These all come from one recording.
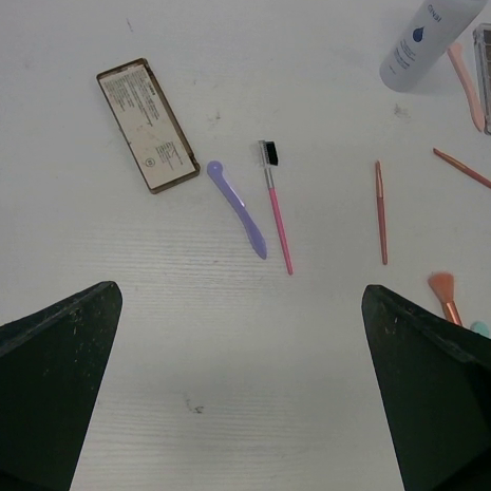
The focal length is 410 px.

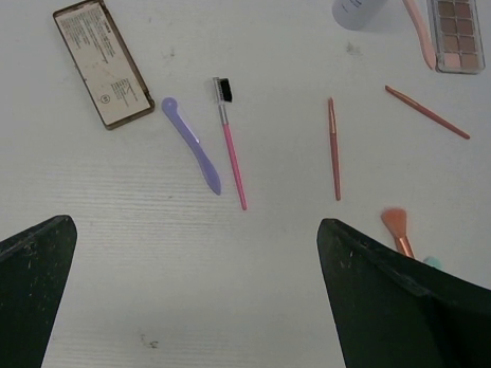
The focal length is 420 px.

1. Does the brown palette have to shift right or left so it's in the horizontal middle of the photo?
left
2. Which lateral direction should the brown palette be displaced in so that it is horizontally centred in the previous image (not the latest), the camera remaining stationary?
right
